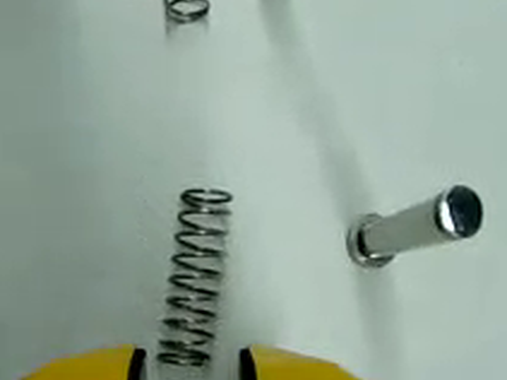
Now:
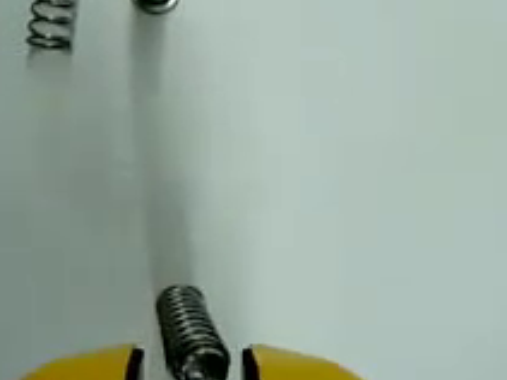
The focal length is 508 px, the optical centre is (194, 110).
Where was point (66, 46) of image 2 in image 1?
[202, 20]
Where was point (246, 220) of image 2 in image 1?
[414, 156]
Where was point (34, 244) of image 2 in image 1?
[205, 223]
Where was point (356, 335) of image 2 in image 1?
out of view
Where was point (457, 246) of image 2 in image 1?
out of view
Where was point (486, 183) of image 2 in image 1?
out of view
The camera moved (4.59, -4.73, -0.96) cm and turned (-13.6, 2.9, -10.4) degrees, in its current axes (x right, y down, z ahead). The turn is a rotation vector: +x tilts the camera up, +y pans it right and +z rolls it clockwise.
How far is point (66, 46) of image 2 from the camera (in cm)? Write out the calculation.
Match in image 1: (202, 20)
Lens distortion: small
Without the rotation = (202, 20) rotated by (13.6, -2.9, 10.4) degrees = (205, -111)
Parallax in y = -111 − 46 = -157 px
Pixels from centre = -111 − 110 = -221 px
Depth = (focal length × move down − pixels from centre × move ahead) ÷ parallax = (508 × (-4.73) − (-221) × (-0.96)) ÷ (-157) = (-2402.84 − 212.16) ÷ (-157) = -2615 ÷ (-157) = 16.7 cm
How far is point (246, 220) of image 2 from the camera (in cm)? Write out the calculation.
Match in image 1: (414, 156)
Lens distortion: too large to triangulate
Depth ≈ 16.8 cm
